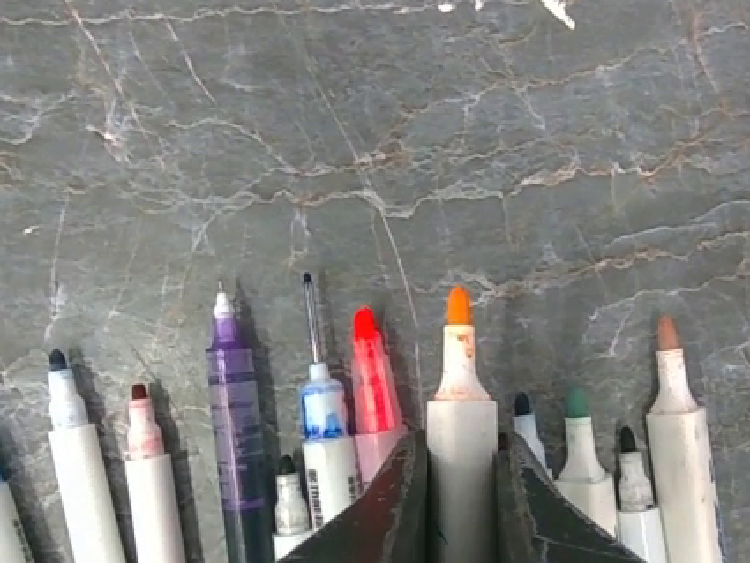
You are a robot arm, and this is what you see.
Relative to the gripper, the purple pen at pixel (230, 353) is on the left.
I need to move sideways to line up with the white pen barrel at pixel (150, 475), and the move is 65 millimetres left.
Along the gripper's pointing direction, the purple pen at pixel (230, 353) lies ahead of the fingertips by 20 millimetres.
